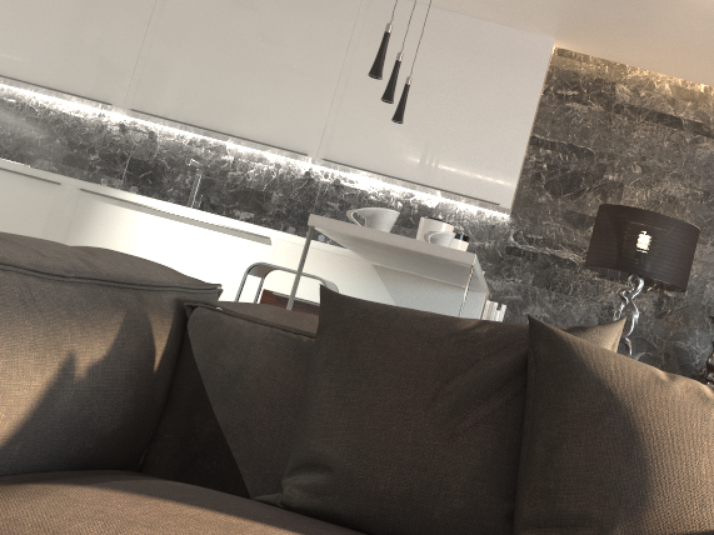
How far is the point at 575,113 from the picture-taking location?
651 centimetres

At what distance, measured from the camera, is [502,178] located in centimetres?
620

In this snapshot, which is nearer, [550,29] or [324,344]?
[324,344]

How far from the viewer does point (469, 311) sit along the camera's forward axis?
582 cm

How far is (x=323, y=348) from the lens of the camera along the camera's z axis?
5.44ft

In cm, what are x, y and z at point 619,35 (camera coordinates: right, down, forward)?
(142, -126, 580)

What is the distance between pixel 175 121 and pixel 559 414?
5.29 meters

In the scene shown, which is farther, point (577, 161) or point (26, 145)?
point (26, 145)

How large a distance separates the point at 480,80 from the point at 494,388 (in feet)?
16.1

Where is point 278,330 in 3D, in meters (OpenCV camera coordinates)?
(-0.12, 0.10, 1.81)

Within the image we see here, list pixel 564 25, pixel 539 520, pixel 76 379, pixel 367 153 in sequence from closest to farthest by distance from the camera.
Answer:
pixel 539 520 → pixel 76 379 → pixel 564 25 → pixel 367 153

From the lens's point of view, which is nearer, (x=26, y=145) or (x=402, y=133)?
(x=402, y=133)

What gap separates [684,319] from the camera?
6339mm

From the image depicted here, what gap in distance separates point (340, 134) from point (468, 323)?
15.7 ft

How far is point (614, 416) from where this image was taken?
4.67 ft

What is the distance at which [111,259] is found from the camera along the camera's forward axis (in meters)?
1.83

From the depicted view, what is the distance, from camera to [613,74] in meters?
6.50

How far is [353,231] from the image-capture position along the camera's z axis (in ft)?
13.1

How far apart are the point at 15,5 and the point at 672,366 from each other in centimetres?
434

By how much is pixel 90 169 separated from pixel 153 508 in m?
5.78

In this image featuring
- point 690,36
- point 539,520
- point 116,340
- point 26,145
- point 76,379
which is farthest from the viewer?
point 26,145

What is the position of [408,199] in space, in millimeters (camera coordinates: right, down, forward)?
(306, -406, 6589)

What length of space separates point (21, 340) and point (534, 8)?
479cm
